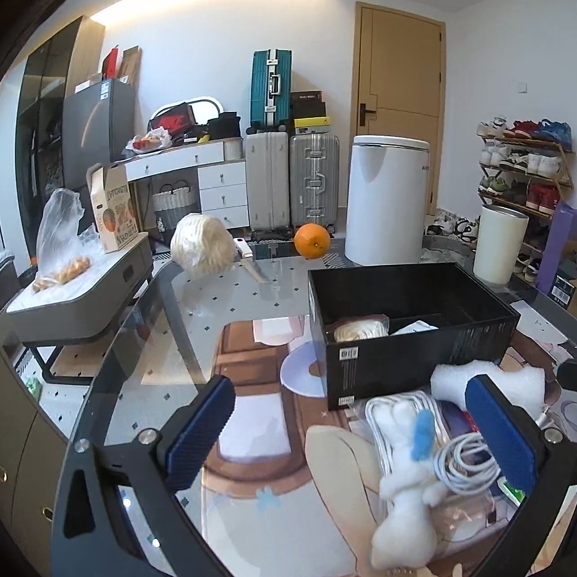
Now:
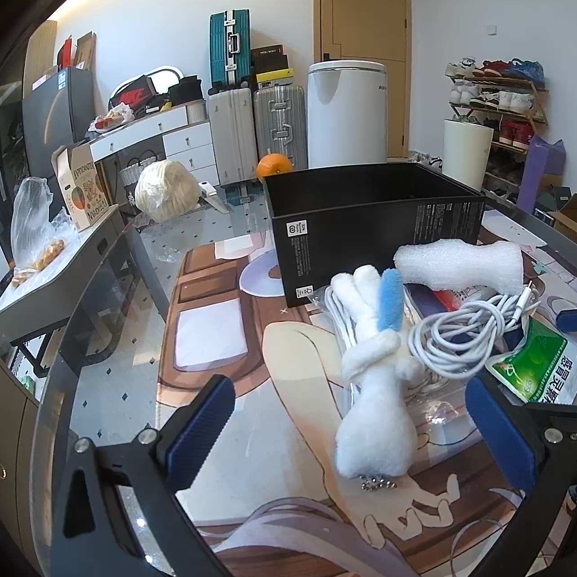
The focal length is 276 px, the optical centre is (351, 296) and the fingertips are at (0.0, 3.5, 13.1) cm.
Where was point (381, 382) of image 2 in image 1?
[411, 502]
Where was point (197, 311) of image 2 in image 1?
[239, 401]
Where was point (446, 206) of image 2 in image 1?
[484, 329]
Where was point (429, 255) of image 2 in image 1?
[463, 379]
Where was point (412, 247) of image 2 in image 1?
[448, 368]
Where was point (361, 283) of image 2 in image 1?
[399, 416]
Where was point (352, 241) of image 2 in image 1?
[395, 362]
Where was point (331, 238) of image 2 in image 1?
[377, 360]
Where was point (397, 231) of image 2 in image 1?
[436, 354]
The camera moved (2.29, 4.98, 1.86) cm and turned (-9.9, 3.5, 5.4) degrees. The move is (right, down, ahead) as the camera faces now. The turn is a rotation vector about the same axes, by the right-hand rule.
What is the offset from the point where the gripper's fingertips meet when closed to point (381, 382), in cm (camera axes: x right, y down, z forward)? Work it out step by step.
Same point in image 1: (411, 502)
Lens distortion: too large to triangulate
Estimated depth ≈ 11.6 cm
Right of the camera ≈ 1.3 cm
Down from the camera ≈ 3.8 cm
Offset = (right, down, depth) − fingertips = (1.3, 3.8, 11.6) − (0.0, 3.5, 13.1) = (1.3, 0.3, -1.5) cm
Between the fingers? yes
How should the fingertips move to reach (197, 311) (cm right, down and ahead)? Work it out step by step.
Same point in image 1: (239, 401)
Lens distortion: too large to triangulate
Estimated depth ≈ 20.3 cm
Right of the camera ≈ -12.7 cm
Down from the camera ≈ 1.3 cm
Offset = (right, down, depth) − fingertips = (-12.7, 1.3, 20.3) − (0.0, 3.5, 13.1) = (-12.7, -2.2, 7.2) cm
Between the fingers? no
